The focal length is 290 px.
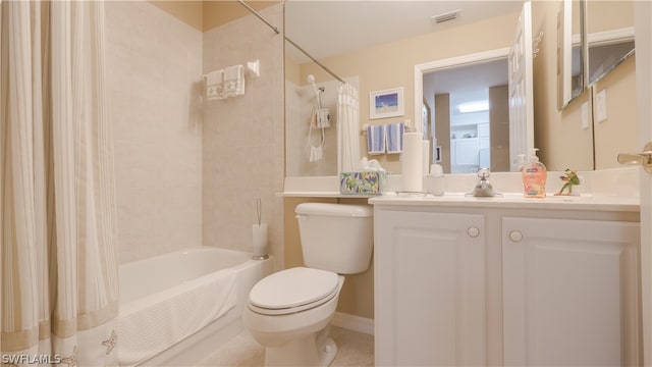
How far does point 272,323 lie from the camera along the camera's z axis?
1.10 m

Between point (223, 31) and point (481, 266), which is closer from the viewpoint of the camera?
point (481, 266)

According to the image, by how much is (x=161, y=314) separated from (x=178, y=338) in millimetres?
166

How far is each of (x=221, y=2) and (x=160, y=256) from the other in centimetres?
196

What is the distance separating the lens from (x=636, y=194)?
0.86m

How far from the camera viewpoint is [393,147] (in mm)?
1646

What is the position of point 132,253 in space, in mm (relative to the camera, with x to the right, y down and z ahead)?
(-1222, 442, 1813)

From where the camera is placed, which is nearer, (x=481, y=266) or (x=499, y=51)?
(x=481, y=266)

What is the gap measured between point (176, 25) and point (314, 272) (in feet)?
6.74

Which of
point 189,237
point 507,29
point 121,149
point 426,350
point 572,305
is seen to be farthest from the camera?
point 189,237

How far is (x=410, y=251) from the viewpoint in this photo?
1.02 m

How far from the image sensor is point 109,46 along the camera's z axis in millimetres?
1712

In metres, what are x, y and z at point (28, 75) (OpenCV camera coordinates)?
(-0.70, -0.25, 0.67)

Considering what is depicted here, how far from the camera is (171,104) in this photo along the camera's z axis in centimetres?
209

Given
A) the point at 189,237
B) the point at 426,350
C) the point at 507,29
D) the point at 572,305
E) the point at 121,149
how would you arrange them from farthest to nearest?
1. the point at 189,237
2. the point at 121,149
3. the point at 507,29
4. the point at 426,350
5. the point at 572,305

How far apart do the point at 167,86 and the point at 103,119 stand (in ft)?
4.63

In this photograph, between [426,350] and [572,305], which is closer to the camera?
[572,305]

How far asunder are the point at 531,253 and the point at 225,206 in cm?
192

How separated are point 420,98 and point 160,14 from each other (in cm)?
188

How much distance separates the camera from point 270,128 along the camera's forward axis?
6.62 feet

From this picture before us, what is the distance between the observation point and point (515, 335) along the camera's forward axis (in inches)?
34.5

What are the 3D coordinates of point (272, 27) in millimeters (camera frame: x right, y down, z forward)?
(-373, -1091, 1999)

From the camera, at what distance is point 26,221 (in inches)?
26.2
